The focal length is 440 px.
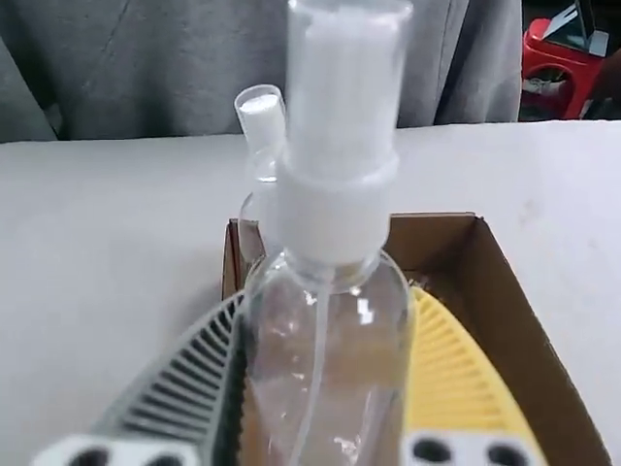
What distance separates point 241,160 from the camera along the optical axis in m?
0.434

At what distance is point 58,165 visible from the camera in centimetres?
41.1

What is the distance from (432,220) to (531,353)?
0.100 m

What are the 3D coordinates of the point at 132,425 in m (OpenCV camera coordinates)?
(-0.033, 0.035, 0.080)

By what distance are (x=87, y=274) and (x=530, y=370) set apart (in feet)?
0.954

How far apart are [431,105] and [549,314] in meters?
0.242

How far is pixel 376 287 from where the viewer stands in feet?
0.333

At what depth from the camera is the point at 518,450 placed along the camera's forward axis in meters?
0.074

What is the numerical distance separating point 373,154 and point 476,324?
229mm

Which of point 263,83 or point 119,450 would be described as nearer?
point 119,450

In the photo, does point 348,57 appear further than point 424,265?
No

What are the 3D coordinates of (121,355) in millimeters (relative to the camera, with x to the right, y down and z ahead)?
(-116, 74, 268)

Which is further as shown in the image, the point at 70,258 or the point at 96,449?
the point at 70,258

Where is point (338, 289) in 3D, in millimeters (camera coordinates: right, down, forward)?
(6, 12, 98)

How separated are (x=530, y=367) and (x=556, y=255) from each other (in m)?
0.163

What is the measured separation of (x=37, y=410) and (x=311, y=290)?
22.4 cm

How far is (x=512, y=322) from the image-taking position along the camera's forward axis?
0.249 meters

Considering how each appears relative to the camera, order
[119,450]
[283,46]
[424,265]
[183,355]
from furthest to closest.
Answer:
[283,46] > [424,265] > [183,355] > [119,450]

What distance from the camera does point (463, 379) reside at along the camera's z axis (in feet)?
0.303

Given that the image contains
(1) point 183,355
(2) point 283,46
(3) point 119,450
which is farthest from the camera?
(2) point 283,46

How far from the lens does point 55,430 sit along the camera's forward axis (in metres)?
0.234

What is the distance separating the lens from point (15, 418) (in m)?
0.236

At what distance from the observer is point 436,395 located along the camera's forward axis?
9.0cm
